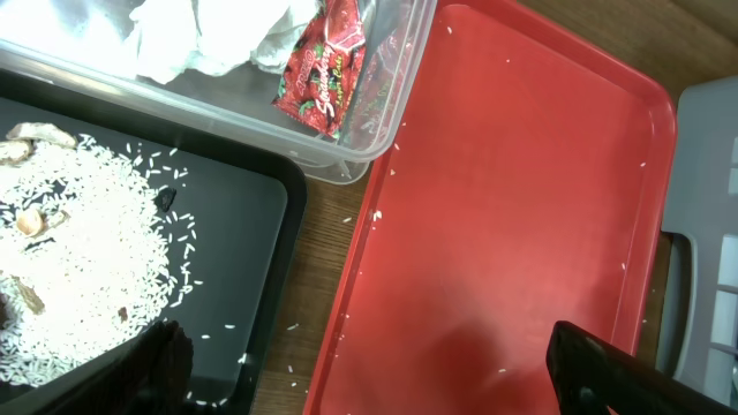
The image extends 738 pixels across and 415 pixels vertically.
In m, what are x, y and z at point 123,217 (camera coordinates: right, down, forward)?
(-0.161, 0.005, 0.243)

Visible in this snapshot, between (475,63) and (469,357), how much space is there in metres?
0.254

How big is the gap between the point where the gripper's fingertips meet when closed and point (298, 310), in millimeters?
194

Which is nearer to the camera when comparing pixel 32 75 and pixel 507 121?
pixel 32 75

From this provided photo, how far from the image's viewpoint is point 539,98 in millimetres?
347

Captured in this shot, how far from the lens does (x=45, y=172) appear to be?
23.0 cm

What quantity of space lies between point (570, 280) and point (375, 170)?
0.217m

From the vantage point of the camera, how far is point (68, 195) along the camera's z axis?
23.3 cm

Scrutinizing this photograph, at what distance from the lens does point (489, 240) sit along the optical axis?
12.81 inches

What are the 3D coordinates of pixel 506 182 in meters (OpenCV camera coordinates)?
(0.121, -0.024, 0.333)

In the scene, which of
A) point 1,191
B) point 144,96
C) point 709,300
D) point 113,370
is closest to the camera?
point 113,370

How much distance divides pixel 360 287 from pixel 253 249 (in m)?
0.085

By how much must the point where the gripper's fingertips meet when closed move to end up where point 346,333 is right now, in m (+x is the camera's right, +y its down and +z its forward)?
(-0.017, 0.061, 0.189)

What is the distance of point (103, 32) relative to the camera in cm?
24.4

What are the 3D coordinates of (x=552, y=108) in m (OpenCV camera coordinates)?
(0.172, -0.095, 0.351)

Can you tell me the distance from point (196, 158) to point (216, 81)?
0.182 ft

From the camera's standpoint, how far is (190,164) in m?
0.256

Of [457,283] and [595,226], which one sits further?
[595,226]

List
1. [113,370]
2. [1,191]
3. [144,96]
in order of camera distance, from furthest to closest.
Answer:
[1,191], [144,96], [113,370]

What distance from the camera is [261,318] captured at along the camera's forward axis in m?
0.264

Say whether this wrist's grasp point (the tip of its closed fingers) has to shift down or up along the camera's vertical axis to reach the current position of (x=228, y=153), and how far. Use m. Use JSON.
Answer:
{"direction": "up", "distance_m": 0.071}

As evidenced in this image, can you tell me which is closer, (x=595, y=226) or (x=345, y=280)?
(x=345, y=280)

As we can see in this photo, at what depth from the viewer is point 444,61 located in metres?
0.319

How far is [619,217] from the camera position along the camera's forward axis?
37.2cm

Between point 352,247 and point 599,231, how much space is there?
249 mm

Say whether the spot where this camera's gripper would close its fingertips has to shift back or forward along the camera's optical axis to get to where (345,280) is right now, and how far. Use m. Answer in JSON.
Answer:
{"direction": "forward", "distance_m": 0.191}

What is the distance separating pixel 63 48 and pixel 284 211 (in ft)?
0.568
